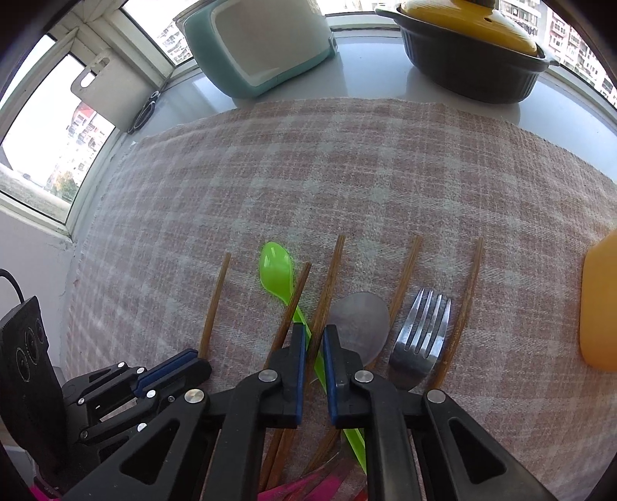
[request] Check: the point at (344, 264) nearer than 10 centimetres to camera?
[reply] no
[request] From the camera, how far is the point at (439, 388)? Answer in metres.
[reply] 0.108 metres
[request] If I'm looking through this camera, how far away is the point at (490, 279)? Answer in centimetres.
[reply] 11.4 centimetres
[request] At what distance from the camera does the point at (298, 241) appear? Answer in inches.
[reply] 6.2 inches
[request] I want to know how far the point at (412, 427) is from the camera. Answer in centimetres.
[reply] 6.4 centimetres
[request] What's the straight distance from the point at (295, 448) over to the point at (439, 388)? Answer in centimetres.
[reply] 9.7 centimetres
